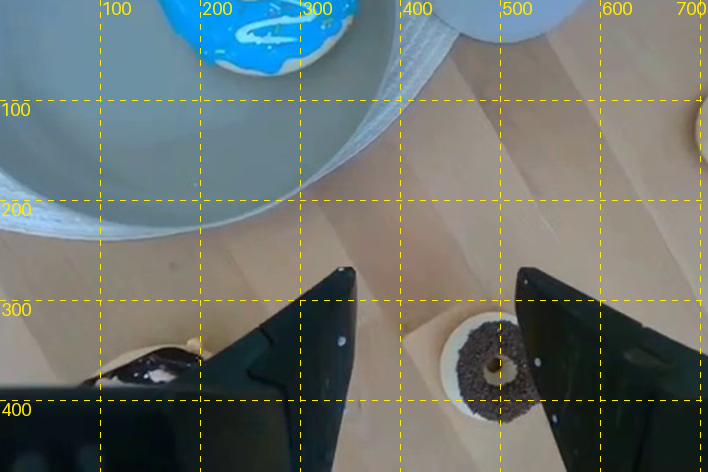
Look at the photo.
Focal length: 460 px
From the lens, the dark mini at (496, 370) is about 203 mm away.
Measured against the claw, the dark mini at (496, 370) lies right.
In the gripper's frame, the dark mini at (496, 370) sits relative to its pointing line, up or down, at 80 mm down.
